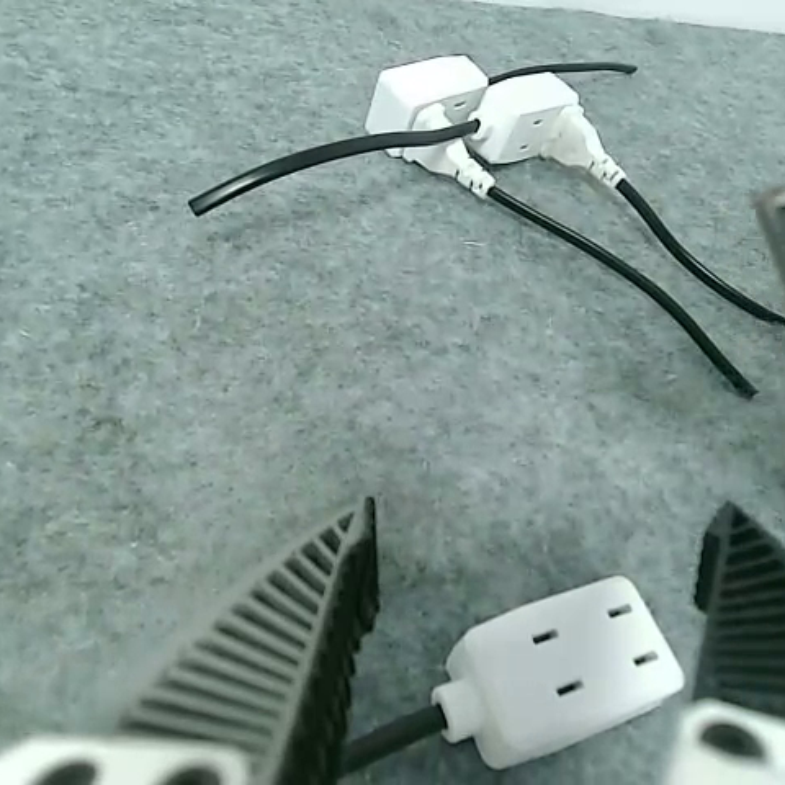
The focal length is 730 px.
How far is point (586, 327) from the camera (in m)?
0.271
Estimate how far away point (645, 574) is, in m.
0.211
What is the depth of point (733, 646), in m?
0.094
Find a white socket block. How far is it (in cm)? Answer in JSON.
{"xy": [561, 668], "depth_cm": 16.7}
